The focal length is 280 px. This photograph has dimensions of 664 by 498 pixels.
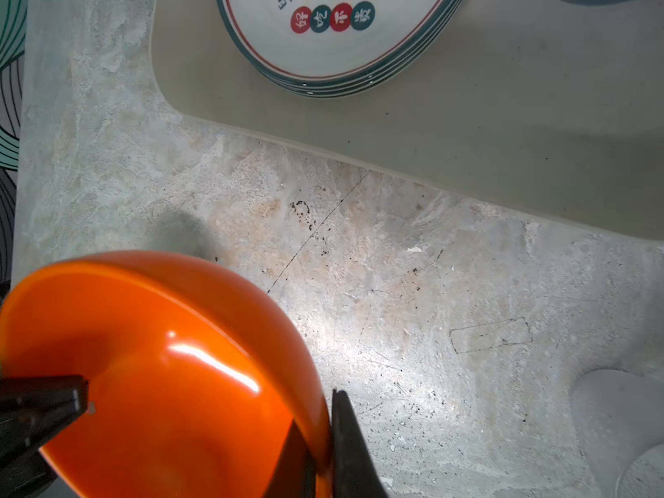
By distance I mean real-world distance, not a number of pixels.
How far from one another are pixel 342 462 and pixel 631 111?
25.2cm

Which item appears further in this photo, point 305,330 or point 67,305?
point 305,330

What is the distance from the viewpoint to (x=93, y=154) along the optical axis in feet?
1.142

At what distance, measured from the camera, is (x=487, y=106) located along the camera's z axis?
204 millimetres

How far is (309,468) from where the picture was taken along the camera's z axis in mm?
64

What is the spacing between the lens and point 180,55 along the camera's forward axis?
0.727 feet

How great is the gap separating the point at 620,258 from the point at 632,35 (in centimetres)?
13.0

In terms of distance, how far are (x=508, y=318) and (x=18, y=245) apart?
2.175ft

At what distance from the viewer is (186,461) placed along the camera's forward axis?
0.116 m

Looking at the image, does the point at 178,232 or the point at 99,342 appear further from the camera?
the point at 178,232

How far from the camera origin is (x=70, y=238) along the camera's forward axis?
1.242 feet

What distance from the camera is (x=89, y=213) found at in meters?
0.361

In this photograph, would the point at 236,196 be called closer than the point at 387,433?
No

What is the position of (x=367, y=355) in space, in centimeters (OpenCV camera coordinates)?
(3.2, 9.0, 25.6)

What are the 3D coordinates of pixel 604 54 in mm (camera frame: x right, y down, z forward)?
(172, -116, 182)

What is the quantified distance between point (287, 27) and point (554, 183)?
0.741 ft

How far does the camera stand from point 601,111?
0.607 ft
